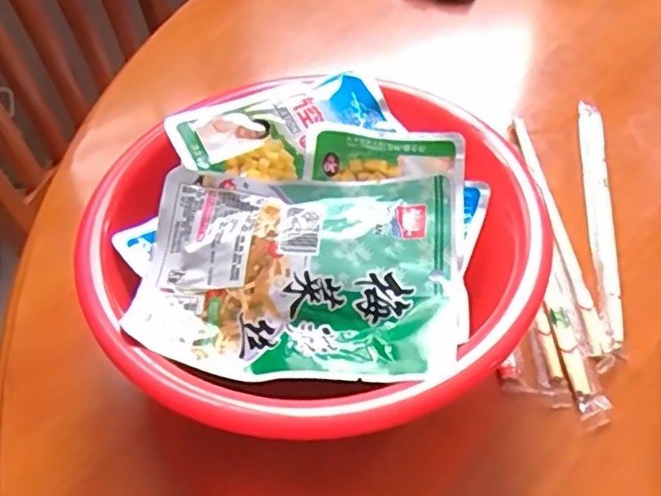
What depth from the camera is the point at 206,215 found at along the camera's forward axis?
1.074ft

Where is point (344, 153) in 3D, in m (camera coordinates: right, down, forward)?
(0.008, -0.053, 0.359)

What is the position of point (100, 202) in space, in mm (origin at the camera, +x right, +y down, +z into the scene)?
(-123, -24, 333)

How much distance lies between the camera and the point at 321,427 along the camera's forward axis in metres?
0.249

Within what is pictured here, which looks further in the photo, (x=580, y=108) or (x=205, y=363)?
(x=580, y=108)

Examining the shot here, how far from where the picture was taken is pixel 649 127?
1.554ft

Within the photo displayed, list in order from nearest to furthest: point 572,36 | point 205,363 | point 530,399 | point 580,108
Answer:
point 205,363 → point 530,399 → point 580,108 → point 572,36

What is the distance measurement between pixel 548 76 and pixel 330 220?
11.34 inches

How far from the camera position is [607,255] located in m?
0.381

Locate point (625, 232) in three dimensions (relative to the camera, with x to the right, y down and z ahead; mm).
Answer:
(183, -9, 402)

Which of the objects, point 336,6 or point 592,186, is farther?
point 336,6

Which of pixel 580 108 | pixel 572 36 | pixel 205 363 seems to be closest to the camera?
pixel 205 363

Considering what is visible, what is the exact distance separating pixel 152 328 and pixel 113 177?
0.102 m

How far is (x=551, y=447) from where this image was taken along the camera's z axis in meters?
0.313

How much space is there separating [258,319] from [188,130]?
0.410ft

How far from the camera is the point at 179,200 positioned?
0.330m

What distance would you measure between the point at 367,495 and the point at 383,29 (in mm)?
405

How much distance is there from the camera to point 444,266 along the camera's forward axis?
298mm

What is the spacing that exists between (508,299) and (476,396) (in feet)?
0.223

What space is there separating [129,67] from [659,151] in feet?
1.400

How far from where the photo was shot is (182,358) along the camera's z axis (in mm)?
280

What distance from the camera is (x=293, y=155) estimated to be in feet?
1.174

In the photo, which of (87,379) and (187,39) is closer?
(87,379)
